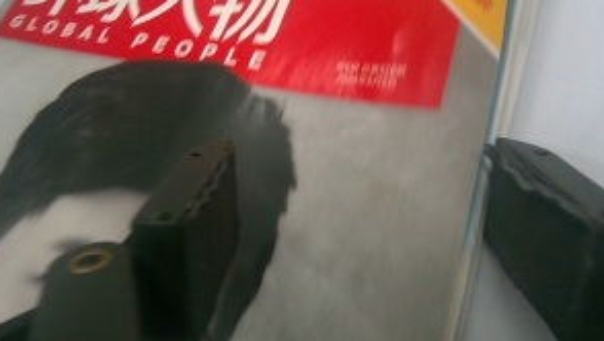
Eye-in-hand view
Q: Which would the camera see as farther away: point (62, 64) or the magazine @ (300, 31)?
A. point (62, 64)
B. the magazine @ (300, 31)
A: A
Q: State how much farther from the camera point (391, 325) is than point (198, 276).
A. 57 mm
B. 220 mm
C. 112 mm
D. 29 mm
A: D
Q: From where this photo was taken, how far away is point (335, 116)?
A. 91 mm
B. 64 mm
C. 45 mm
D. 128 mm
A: D
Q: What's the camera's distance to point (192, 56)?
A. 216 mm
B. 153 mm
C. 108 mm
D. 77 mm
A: B
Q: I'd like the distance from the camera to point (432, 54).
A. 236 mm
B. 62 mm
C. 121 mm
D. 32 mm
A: C
